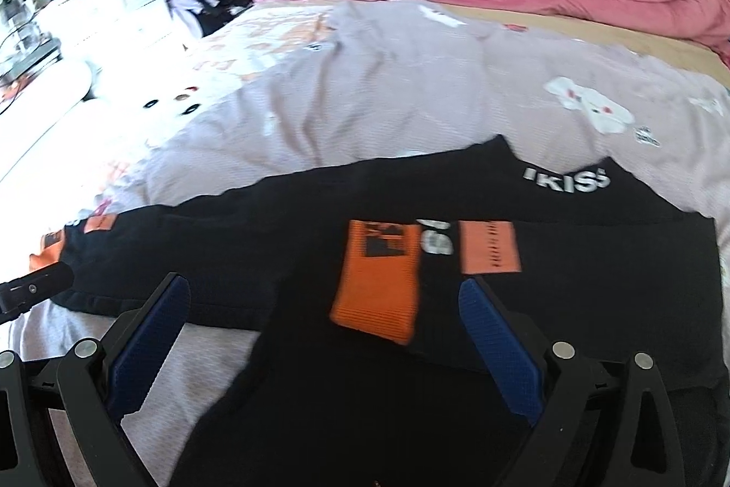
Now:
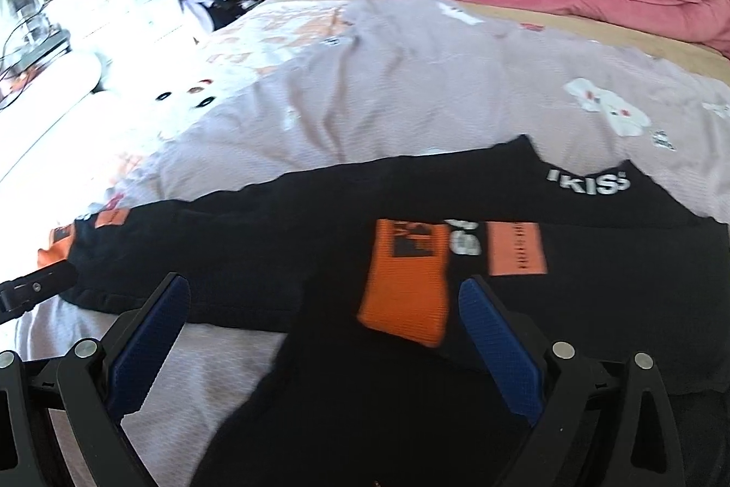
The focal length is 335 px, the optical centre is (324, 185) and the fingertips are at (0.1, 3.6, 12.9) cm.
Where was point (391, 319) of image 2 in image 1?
[363, 317]
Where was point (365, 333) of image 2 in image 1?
[338, 331]
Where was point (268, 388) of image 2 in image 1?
[243, 384]
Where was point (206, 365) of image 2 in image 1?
[186, 361]
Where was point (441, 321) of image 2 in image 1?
[411, 319]
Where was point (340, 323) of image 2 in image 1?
[318, 324]
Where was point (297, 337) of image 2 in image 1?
[272, 337]
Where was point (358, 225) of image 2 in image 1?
[334, 227]
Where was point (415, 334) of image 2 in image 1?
[387, 331]
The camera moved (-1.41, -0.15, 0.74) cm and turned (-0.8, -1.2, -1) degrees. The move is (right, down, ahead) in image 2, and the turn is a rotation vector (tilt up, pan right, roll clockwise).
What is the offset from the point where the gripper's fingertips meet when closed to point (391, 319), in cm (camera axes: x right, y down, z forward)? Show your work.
Same point in image 1: (363, 317)
Lens distortion: too large to triangulate
Depth ≈ 18.5 cm
Right of the camera ≈ 3.9 cm
Down from the camera ≈ 8.0 cm
Offset = (right, down, depth) - fingertips = (3.9, 8.0, 18.5) - (0.1, 3.6, 12.9) = (3.8, 4.4, 5.6) cm
If I closed now, would that point be between the fingertips? no
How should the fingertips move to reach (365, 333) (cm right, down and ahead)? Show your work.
Same point in image 1: (338, 331)
Lens distortion: too large to triangulate
Depth ≈ 18.3 cm
Right of the camera ≈ 2.4 cm
Down from the camera ≈ 8.7 cm
Offset = (right, down, depth) - fingertips = (2.4, 8.7, 18.3) - (0.1, 3.6, 12.9) = (2.3, 5.1, 5.4) cm
If I closed now, would that point be between the fingertips? no
